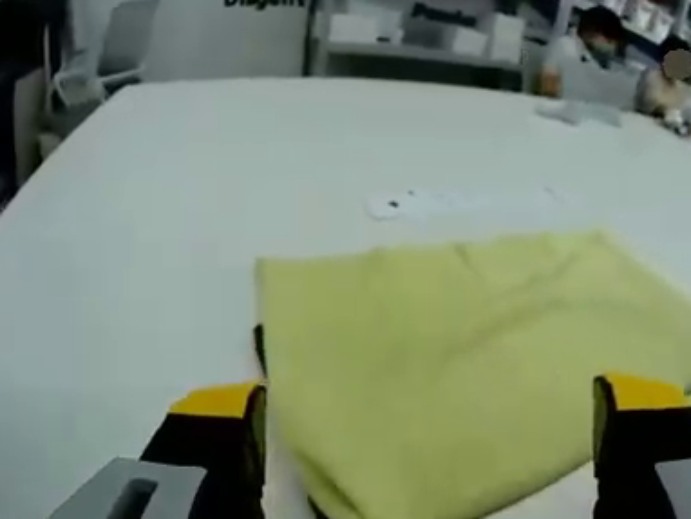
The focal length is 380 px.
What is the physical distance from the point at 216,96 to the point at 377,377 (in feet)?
2.178

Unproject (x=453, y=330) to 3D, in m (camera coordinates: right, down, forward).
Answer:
(0.072, 0.049, 0.253)

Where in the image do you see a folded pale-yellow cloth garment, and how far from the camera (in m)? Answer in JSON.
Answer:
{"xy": [469, 364], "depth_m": 0.227}

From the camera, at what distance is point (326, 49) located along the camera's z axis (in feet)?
5.610

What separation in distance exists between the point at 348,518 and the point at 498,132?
2.189ft

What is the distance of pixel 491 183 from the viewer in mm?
458

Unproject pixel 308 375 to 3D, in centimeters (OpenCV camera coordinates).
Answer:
(-2.3, 6.6, 21.4)

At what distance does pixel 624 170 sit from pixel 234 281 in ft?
2.217

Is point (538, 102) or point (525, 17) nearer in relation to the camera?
point (538, 102)

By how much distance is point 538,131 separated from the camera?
684 millimetres

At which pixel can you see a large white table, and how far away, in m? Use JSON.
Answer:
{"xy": [134, 246], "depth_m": 0.311}

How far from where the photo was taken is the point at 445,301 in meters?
0.275

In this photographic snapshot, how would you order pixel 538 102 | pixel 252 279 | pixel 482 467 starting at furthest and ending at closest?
pixel 538 102 > pixel 252 279 > pixel 482 467

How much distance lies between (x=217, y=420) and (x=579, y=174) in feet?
1.987

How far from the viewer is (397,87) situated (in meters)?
0.843

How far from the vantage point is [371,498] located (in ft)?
0.493

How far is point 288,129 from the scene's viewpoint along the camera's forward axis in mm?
556

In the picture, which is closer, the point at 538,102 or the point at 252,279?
the point at 252,279

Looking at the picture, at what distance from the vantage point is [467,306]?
27.0 cm
